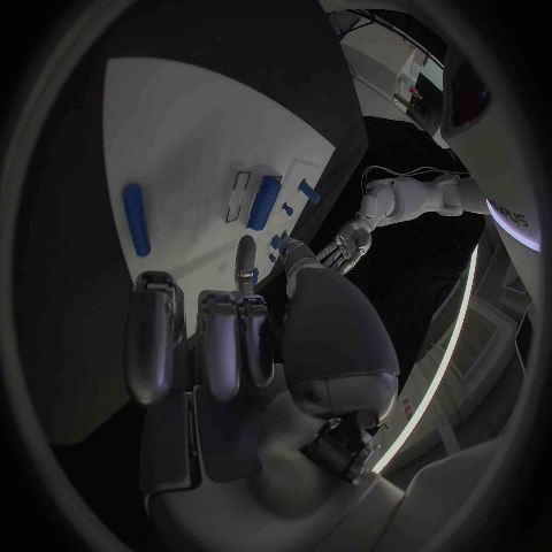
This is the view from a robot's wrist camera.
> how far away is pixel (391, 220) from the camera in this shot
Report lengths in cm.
About 36.1 cm
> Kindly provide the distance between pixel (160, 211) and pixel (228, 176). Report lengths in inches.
About 2.9 in
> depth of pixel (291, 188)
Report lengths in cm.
About 25.6 cm
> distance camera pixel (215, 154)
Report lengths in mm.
About 117 mm
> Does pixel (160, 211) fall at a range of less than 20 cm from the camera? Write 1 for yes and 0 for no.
1
